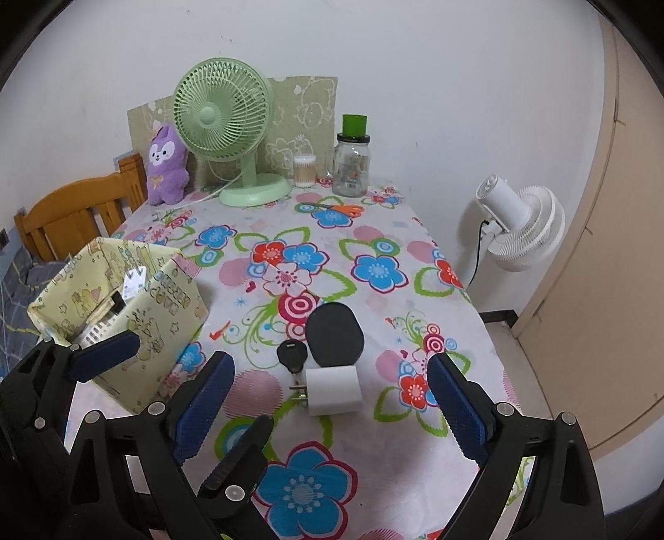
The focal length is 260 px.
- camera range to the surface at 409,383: 232 mm
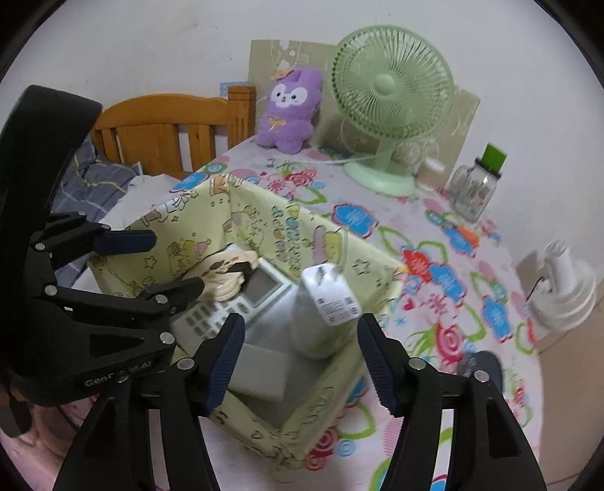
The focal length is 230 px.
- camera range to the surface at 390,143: 409 mm
